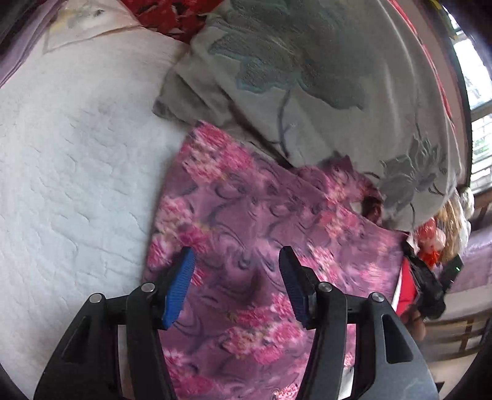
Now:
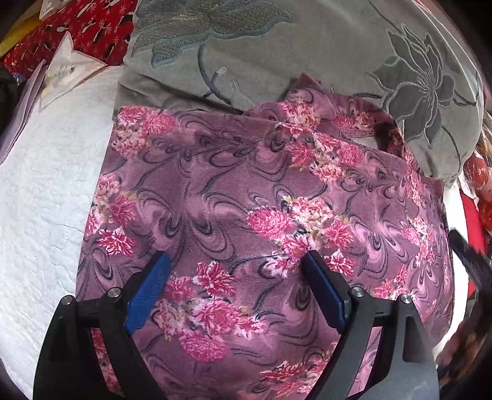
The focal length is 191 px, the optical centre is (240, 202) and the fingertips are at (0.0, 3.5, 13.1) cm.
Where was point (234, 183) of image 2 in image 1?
[284, 232]
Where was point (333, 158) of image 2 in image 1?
[340, 221]
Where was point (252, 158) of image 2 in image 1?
[298, 214]
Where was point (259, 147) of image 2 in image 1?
[305, 207]
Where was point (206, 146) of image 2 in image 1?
[270, 195]
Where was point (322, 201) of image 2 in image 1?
[328, 251]
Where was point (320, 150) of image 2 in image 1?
[336, 216]
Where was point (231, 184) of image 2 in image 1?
[282, 232]
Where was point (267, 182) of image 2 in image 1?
[301, 234]
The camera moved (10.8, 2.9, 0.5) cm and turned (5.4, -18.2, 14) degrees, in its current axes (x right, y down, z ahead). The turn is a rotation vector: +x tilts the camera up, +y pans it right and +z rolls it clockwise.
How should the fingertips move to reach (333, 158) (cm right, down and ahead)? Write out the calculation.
In image 1: (340, 221)
Lens distortion: too large to triangulate
Estimated depth: about 14.8 cm
Right of the camera: about 8.0 cm
Down from the camera: about -3.8 cm
From the fingertips = (right, down, depth) - fingertips = (8.0, -3.8, 14.8) - (0.0, 3.5, 13.1) = (8.0, -7.3, 1.7) cm
Would the fingertips close on that exact spot? no
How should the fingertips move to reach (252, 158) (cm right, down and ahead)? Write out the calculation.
In image 1: (298, 214)
Lens distortion: small
Without the rotation = (298, 214) rotated by (-5.4, 18.2, -14) degrees = (378, 210)
Parallax in x = 378 - 252 = 126 px
Pixels from centre = 378 - 240 = 138 px
Depth = (focal length * move right - pixels from centre * move ahead) / parallax = (191 * 10.8 - 138 * 0.5) / 126 = (2062.8 - 69) / 126 = 1993.8 / 126 = 15.8 cm
Right of the camera = (x - centre x) * depth / focal length = (252 - 240) * 15.8 / 191 = 1.0 cm
Down from the camera = (y - centre y) * depth / focal length = (158 - 202) * 15.8 / 191 = -3.6 cm
From the fingertips = (right, down, depth) - fingertips = (1.0, -3.6, 15.8) - (0.0, 3.5, 13.1) = (1.0, -7.1, 2.7) cm
Would the fingertips close on that exact spot? no
